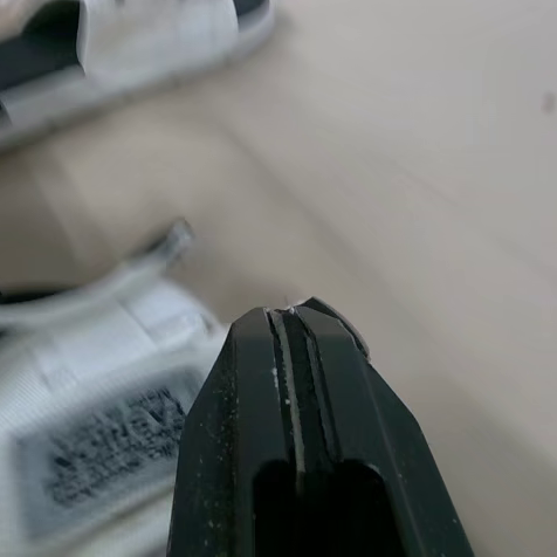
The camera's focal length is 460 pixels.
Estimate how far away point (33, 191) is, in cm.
23.7
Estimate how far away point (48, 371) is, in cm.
10.1
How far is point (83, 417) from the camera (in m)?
0.09
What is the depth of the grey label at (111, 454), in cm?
9.1
